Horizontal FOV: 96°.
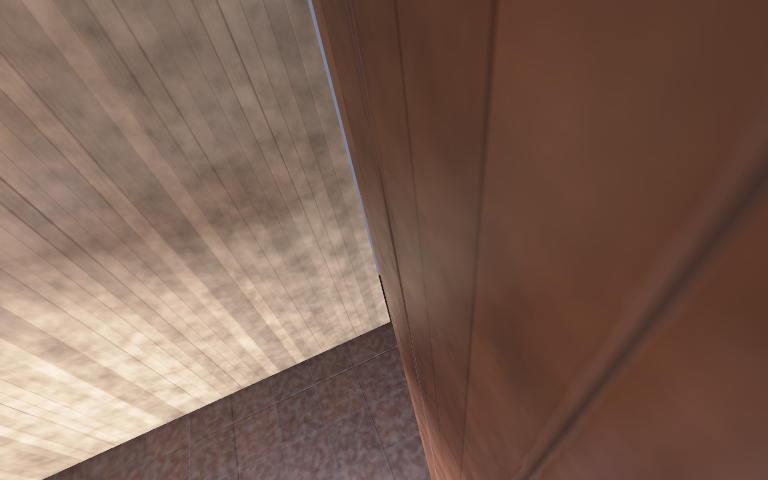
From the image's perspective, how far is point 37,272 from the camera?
1458 mm

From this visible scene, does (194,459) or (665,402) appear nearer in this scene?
(665,402)

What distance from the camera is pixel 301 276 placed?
6.819 feet

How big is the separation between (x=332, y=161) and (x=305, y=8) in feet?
2.035

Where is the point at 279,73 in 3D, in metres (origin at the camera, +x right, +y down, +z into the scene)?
(-0.400, -0.637, 1.332)

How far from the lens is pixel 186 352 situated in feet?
6.928

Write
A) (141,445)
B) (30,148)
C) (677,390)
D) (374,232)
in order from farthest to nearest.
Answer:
(141,445)
(30,148)
(374,232)
(677,390)

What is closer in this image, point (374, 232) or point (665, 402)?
point (665, 402)

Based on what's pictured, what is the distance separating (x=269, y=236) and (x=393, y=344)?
1.355 meters

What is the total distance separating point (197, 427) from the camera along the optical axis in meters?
2.443

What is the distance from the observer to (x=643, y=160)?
82 millimetres

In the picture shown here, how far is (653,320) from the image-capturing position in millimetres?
97

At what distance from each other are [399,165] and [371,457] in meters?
2.365

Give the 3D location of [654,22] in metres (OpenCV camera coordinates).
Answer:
(0.053, -0.043, 0.069)

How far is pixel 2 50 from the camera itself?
1.011 metres

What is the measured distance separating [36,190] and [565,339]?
1.763 m

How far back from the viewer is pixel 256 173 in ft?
5.099

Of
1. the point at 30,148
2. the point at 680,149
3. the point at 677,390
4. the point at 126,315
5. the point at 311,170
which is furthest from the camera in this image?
the point at 126,315

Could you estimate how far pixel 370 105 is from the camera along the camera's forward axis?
27.4 cm

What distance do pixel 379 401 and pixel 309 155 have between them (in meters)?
1.716

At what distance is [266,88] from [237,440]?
2.242 meters

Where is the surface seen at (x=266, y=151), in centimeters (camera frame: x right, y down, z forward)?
(-50.9, -38.3, 150.8)
